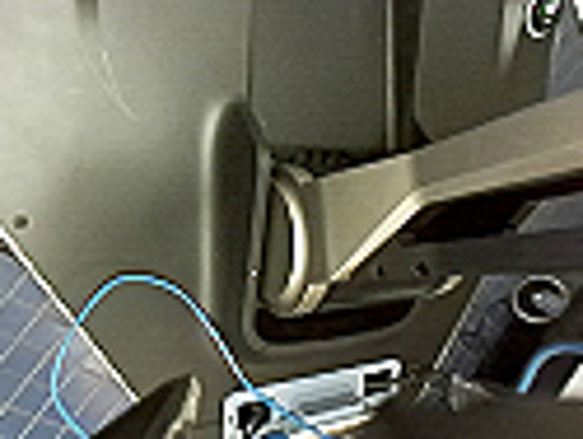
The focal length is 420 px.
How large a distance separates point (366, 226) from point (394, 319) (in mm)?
220

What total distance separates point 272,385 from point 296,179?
0.215m

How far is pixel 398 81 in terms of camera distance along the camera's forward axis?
0.464 meters

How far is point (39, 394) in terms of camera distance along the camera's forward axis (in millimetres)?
655

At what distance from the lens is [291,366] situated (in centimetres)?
42.3

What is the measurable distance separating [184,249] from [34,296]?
0.406 m

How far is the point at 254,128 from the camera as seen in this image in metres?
0.347

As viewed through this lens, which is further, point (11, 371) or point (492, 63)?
point (11, 371)

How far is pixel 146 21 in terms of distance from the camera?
313 millimetres

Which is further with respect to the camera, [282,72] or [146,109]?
[282,72]

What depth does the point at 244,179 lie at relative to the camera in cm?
34.4

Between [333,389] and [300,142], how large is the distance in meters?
0.268

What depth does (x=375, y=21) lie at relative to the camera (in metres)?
0.458

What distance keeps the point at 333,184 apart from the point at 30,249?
0.758 ft

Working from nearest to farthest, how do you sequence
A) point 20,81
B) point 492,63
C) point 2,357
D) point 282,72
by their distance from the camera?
point 20,81, point 282,72, point 492,63, point 2,357

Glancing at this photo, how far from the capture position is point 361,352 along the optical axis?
47.3 centimetres

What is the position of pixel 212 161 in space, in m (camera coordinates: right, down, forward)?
(-0.068, -0.049, 0.351)

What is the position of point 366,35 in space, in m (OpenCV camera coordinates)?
(0.077, -0.193, 0.453)

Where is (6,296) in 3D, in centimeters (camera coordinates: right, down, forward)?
(-43.2, 11.7, 59.1)

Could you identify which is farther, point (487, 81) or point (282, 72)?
point (487, 81)

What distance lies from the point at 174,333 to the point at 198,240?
0.085m

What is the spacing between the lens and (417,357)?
0.524 meters

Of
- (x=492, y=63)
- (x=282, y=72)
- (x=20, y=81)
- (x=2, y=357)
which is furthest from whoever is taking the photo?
(x=2, y=357)
